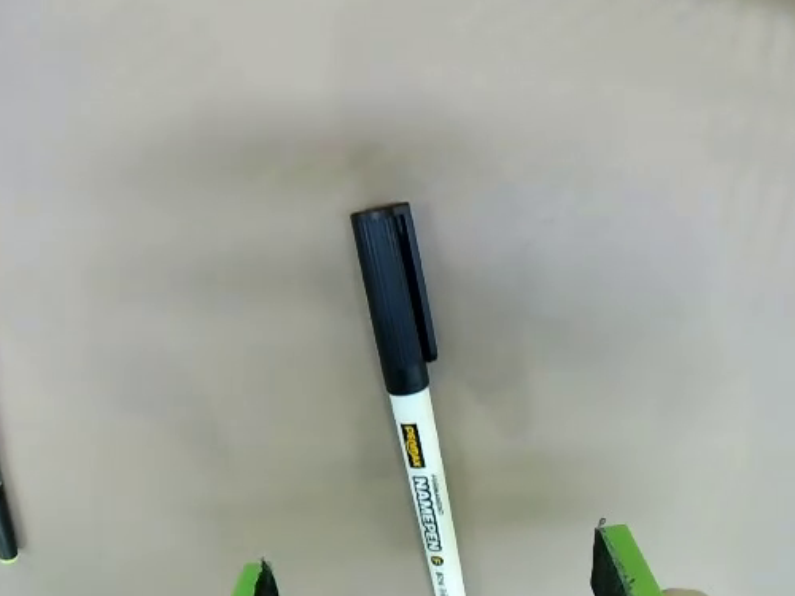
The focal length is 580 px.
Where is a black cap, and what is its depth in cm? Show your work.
Location: (383, 229)
Endpoints: (379, 207), (416, 392)
Apparent size = √((416 − 379)² + (392 − 207)²) = 189 px
Real size ≈ 5.2 cm
Distance from the camera = focal length × real size / apparent size = 580 × 5.2 / 189 = 16.0 cm
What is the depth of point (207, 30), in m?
0.136
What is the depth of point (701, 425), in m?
0.174
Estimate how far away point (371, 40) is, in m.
0.138
